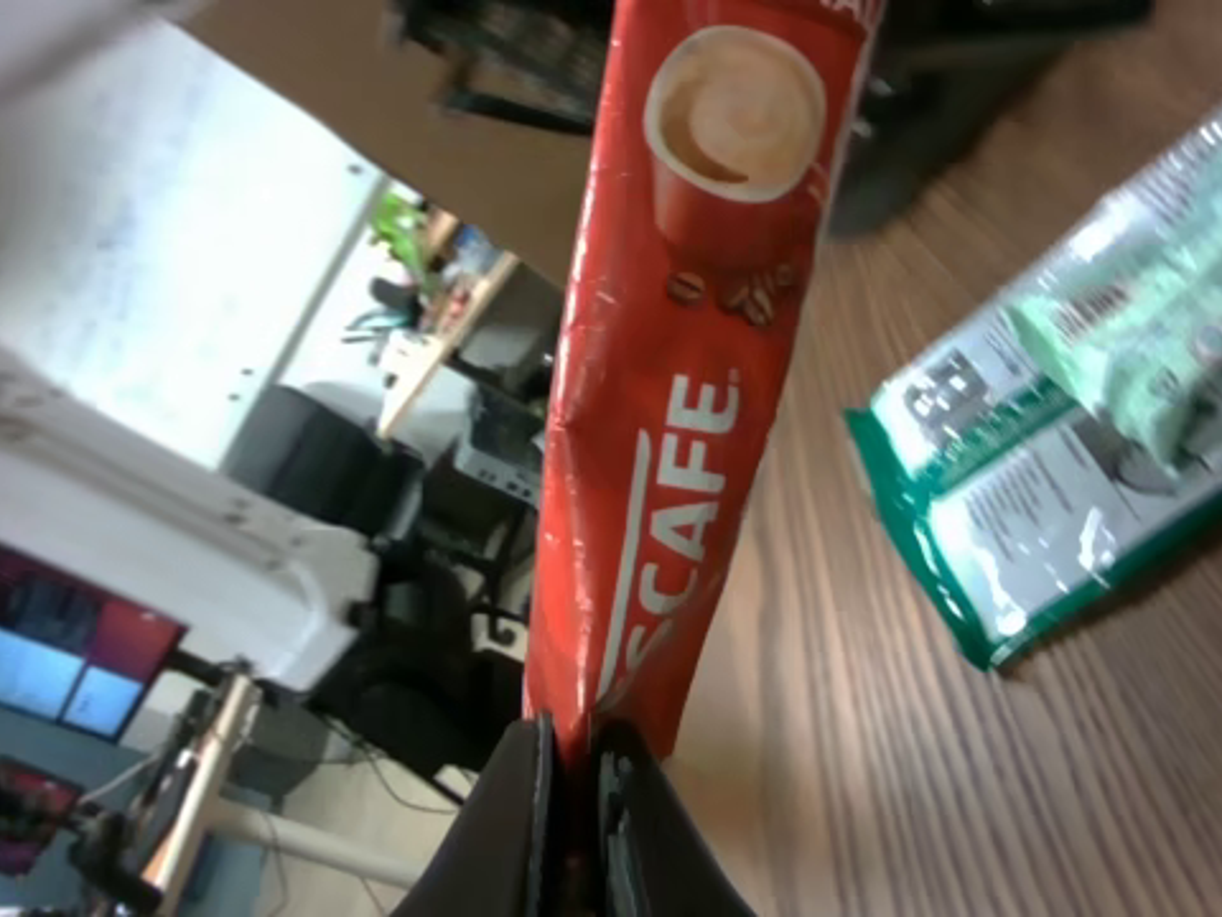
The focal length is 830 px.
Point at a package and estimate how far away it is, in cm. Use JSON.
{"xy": [734, 72], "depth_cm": 7.8}
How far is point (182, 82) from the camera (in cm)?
211.3
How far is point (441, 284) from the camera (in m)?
2.07
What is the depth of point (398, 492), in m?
2.64
